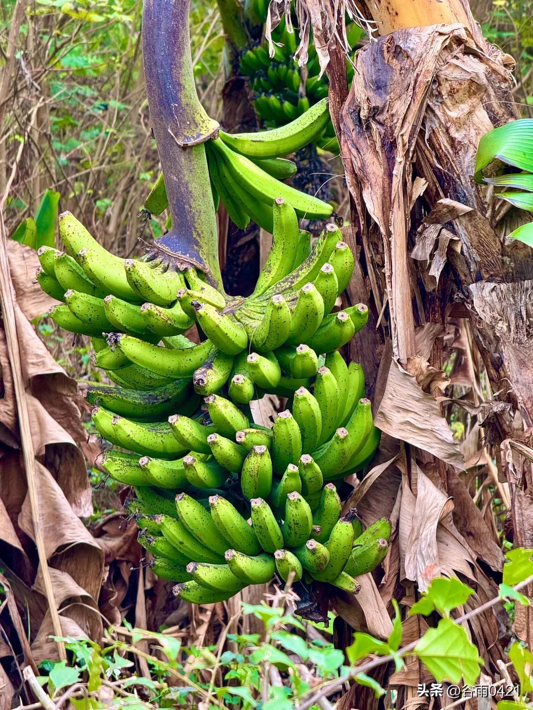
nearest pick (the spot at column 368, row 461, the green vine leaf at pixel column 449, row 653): the green vine leaf at pixel column 449, row 653
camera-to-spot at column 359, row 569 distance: 1.50 metres
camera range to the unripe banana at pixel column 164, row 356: 1.47 metres
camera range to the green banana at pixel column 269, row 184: 1.60 metres
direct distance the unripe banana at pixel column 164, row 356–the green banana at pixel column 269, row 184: 0.34 metres
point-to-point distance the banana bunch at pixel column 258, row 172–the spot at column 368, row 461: 0.50 metres
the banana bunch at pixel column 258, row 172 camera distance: 1.60 metres
